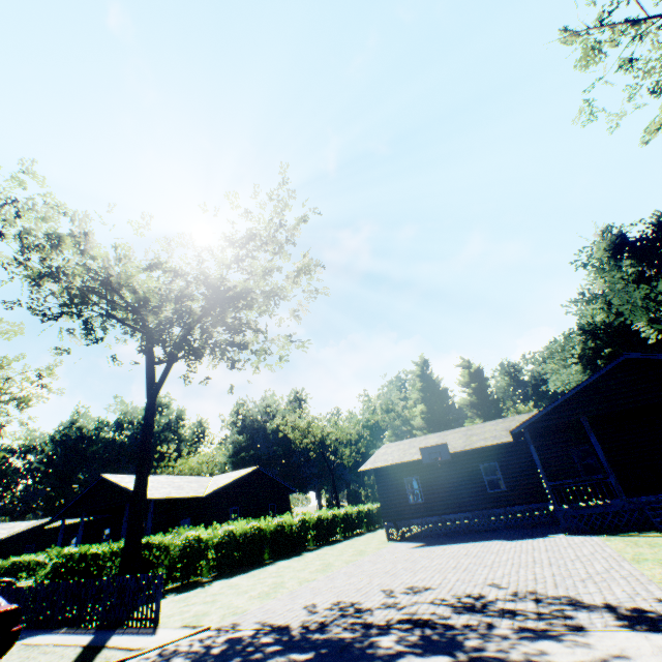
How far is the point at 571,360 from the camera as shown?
30.7 meters

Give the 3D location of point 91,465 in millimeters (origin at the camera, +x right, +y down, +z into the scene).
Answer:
(-57558, 32447, 79562)

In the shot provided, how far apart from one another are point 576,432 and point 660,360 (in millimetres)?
6388

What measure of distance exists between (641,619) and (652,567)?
3.93 meters

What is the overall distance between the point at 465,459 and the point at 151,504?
20559 millimetres

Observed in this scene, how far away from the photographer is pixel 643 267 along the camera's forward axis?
92.6ft

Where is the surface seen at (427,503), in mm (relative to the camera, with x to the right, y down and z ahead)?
(6273, 11170, 21469)

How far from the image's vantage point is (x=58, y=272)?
14922 millimetres

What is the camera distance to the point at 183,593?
1413cm

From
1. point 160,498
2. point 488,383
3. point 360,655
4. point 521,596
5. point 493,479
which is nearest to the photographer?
point 360,655

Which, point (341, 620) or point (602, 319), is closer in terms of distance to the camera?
point (341, 620)

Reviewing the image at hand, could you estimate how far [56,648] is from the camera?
8.43 meters

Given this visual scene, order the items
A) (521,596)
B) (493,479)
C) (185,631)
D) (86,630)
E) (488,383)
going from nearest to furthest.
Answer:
(521,596)
(185,631)
(86,630)
(493,479)
(488,383)

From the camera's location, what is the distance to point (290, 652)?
6.11m

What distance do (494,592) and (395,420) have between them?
2879 inches

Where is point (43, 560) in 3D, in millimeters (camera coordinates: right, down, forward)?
(-10833, 8647, 12492)

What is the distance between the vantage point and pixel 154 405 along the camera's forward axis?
16297 mm

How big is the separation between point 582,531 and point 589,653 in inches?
489

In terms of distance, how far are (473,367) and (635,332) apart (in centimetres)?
2919

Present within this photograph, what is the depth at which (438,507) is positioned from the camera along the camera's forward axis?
2109 cm

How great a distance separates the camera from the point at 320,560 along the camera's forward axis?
17906 mm

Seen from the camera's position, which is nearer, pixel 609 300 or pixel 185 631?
pixel 185 631

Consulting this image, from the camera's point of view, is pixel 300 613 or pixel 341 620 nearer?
pixel 341 620
